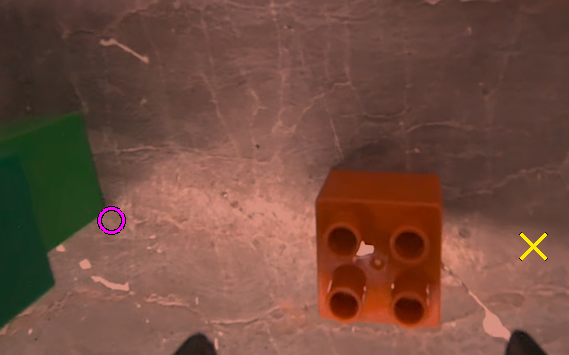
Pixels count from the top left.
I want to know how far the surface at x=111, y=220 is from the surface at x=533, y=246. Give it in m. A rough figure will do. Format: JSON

{"value_m": 0.13}

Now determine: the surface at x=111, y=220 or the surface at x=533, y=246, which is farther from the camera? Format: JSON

{"value": "surface at x=111, y=220"}

